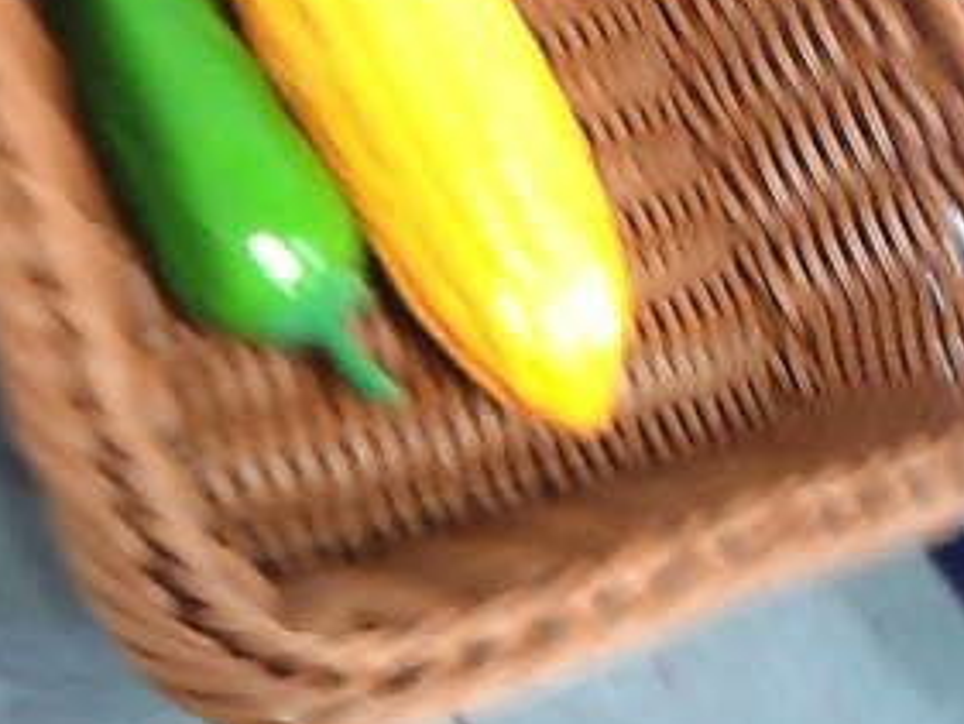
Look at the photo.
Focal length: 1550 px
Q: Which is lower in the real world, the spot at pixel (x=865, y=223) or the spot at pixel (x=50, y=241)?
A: the spot at pixel (x=865, y=223)
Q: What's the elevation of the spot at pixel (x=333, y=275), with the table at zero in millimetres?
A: roughly 39 mm
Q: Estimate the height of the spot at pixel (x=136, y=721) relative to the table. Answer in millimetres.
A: roughly 0 mm
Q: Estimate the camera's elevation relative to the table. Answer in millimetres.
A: roughly 276 mm
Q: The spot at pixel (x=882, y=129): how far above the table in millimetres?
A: roughly 47 mm
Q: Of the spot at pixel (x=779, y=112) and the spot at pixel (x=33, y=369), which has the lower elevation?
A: the spot at pixel (x=779, y=112)
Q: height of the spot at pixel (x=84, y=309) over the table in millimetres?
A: roughly 68 mm
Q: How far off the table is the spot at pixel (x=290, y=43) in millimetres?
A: roughly 45 mm
